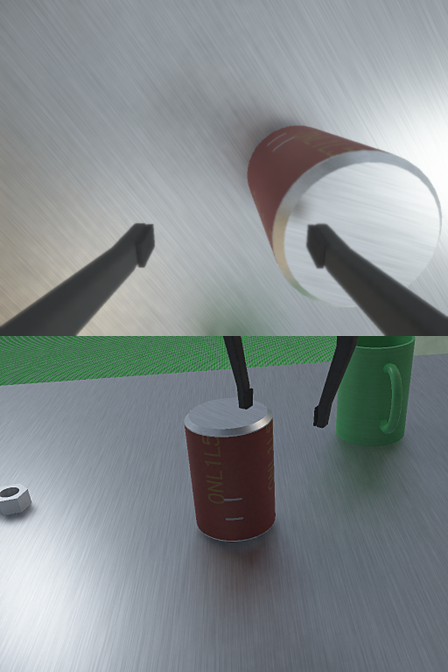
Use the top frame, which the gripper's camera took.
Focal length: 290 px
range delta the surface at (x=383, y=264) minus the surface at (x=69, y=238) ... -0.11 m
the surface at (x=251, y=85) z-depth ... 0.21 m
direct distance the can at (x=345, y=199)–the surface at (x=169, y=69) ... 0.15 m
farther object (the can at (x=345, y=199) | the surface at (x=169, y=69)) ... The surface at (x=169, y=69)
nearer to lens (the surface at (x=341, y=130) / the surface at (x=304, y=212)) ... The surface at (x=304, y=212)
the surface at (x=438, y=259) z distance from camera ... 0.25 m
